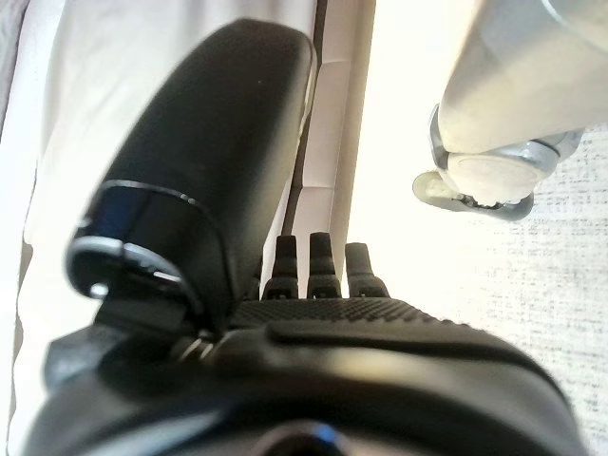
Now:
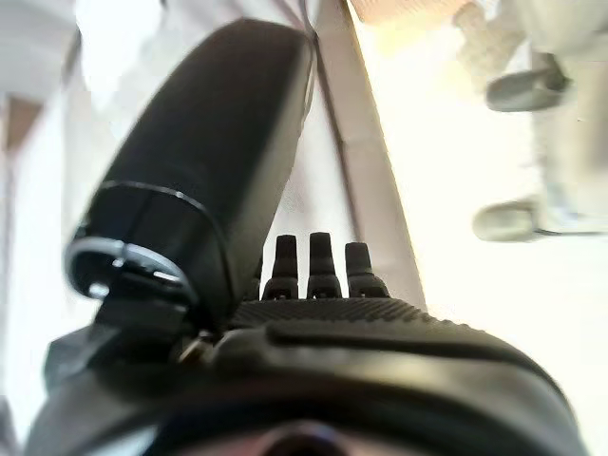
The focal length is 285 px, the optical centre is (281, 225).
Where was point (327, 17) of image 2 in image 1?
out of view
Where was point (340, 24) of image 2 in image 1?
out of view
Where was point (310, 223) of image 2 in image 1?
hidden
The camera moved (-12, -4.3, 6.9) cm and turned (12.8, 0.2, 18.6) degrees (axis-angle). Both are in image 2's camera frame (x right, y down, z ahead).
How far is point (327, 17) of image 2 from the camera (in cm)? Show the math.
Match in image 1: out of view, so can't triangulate
Depth ~ 55.5 cm
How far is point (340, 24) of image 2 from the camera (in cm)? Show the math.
Match in image 1: out of view, so can't triangulate
Depth ~ 55.3 cm
